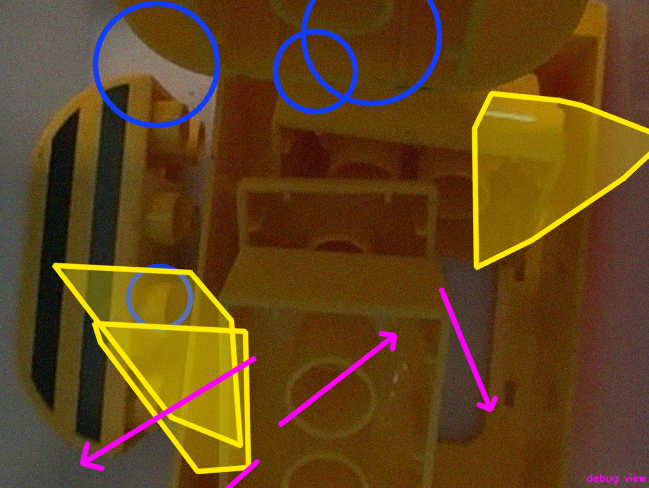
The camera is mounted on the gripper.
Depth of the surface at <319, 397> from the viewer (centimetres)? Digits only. 11.9
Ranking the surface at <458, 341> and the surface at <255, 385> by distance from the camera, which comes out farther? surface at <458, 341>
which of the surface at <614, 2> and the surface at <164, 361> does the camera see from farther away surface at <164, 361>
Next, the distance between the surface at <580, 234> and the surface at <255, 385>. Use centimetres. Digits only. 5.6
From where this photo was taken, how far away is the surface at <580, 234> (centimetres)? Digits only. 12.3
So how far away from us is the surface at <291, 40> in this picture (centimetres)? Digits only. 9.4
